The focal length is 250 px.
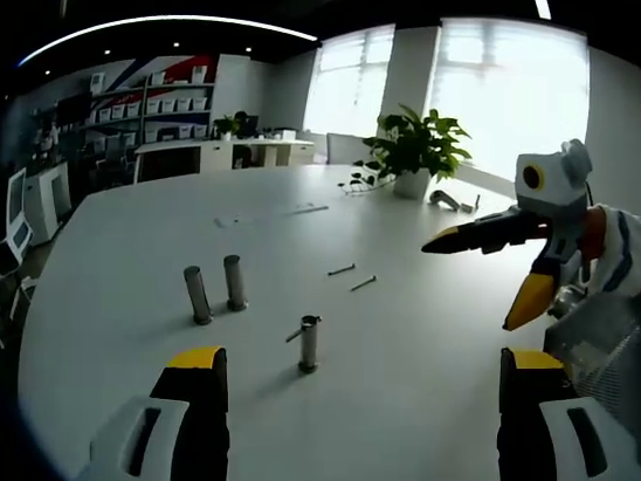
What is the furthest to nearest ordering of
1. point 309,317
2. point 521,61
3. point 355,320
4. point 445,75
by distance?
point 445,75
point 521,61
point 355,320
point 309,317

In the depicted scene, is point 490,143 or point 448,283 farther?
point 490,143

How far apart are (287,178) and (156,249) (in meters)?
0.635

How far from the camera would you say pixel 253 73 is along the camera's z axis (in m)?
4.306

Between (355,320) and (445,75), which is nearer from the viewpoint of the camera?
(355,320)

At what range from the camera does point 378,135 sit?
2.810 meters

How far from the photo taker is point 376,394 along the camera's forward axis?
0.621ft

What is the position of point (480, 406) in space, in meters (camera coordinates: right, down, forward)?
(0.147, 0.164, 0.162)

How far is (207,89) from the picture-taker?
393.1 cm

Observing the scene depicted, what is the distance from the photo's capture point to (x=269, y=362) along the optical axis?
0.217 meters

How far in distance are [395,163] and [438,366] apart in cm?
73.2

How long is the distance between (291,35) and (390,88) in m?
2.645

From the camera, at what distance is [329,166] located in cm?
132.6

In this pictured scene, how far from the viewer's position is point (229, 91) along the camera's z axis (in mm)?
4204

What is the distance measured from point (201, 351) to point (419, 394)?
19.4 cm

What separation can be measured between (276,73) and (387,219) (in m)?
5.351

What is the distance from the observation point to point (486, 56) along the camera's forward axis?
1600 mm

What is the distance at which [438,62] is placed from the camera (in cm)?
203.2

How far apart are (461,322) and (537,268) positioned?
6.68 inches

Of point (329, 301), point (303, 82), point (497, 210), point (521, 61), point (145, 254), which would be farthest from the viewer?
point (303, 82)

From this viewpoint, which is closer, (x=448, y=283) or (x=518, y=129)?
(x=448, y=283)

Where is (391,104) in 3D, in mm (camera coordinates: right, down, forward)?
(788, -1627, 2547)

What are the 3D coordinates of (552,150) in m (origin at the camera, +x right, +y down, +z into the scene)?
(2.075, -0.863, 1.397)
